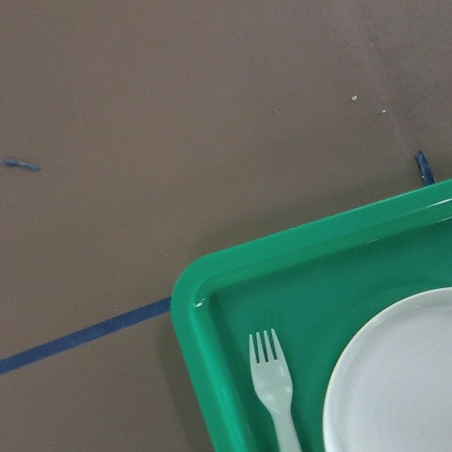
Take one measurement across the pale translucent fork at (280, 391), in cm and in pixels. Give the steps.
True span ≈ 2.4 cm
Endpoints: (258, 397), (292, 388)
Span in the image = √((292 - 258)² + (397 - 388)²) = 35 px
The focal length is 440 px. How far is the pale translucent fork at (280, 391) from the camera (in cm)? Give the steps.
Depth = focal length · true span / span in the image = 440 · 2.4 / 35 = 30.2 cm
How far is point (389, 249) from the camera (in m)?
0.306
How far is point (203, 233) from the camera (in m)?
0.320
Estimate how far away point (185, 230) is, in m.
0.321
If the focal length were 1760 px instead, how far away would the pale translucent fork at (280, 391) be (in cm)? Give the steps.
Depth = focal length · true span / span in the image = 1760 · 2.4 / 35 = 120.7 cm
